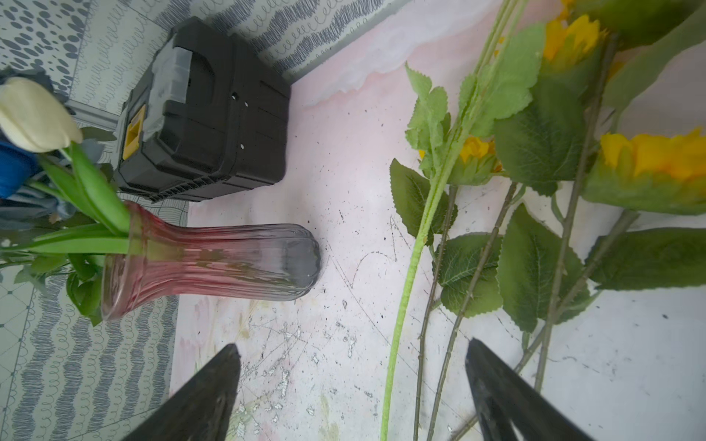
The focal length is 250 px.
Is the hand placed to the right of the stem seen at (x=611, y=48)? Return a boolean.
false

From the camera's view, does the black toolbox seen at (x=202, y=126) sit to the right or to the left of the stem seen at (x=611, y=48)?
left

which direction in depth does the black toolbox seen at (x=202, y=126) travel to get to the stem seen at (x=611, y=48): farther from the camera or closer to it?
closer

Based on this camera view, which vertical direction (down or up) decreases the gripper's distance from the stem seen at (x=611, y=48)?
up

